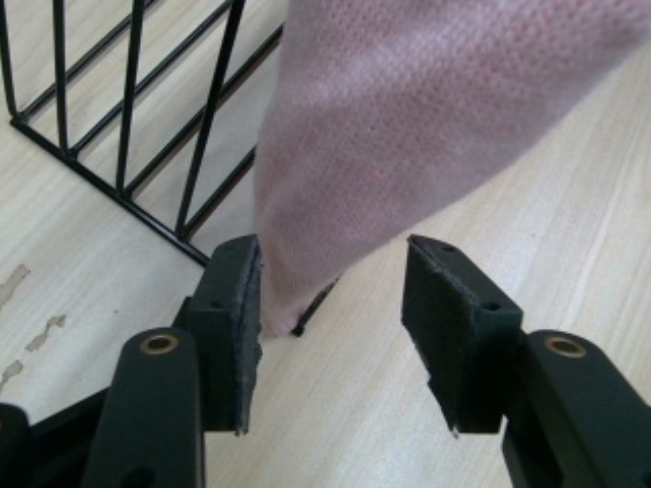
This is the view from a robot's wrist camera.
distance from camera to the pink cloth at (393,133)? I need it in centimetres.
Around 7.5 cm.

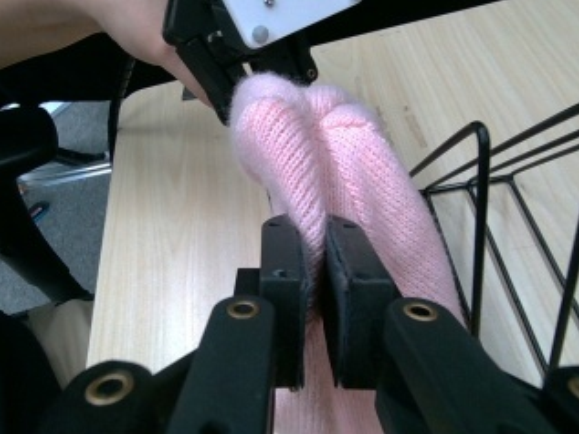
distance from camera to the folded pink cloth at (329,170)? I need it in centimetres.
Around 11.3 cm.

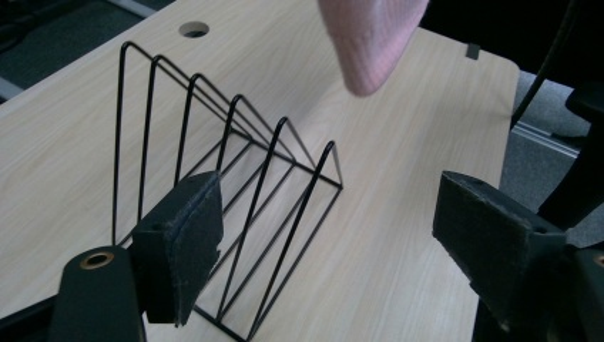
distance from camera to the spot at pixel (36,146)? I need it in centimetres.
Around 36.4 cm.

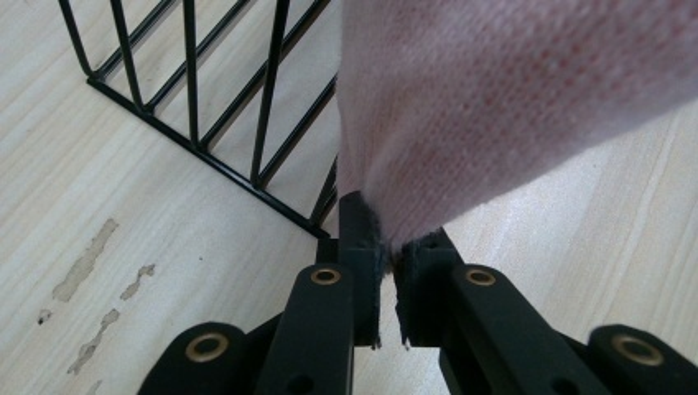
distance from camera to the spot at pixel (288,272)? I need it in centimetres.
Around 16.0 cm.

